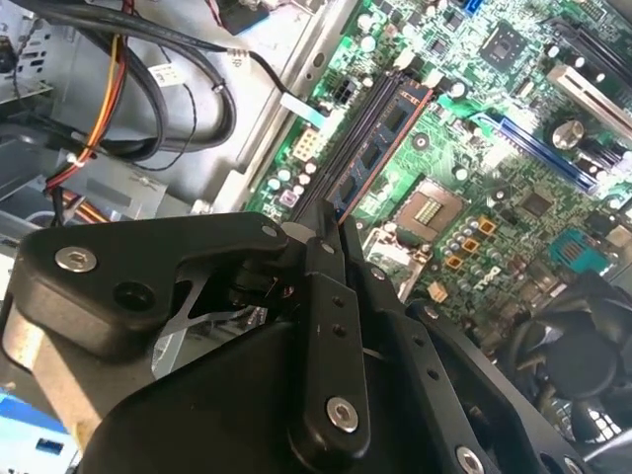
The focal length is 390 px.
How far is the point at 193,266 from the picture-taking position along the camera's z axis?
0.086 m

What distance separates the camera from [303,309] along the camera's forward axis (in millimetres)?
89

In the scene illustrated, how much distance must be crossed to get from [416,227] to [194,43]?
0.635 ft

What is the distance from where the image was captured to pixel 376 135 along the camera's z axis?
25.3 cm

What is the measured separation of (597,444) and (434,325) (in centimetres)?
18.0

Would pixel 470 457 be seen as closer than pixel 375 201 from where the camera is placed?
Yes

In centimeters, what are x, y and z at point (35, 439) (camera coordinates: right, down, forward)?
(-12.4, 9.0, 17.1)

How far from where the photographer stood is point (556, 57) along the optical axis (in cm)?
23.9

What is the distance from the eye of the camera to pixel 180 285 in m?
0.089

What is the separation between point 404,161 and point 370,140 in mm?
31

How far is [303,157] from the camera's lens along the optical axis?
0.844 ft

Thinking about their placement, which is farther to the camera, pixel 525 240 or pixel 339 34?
pixel 525 240

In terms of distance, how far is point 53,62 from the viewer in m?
0.244

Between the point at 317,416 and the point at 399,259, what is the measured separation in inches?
9.92

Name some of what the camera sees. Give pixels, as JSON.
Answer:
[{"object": "ram", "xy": [381, 148]}]

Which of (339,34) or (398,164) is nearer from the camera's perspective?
(339,34)

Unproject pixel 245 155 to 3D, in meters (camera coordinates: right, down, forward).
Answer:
(-0.050, -0.058, 0.281)

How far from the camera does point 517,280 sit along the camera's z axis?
324 mm
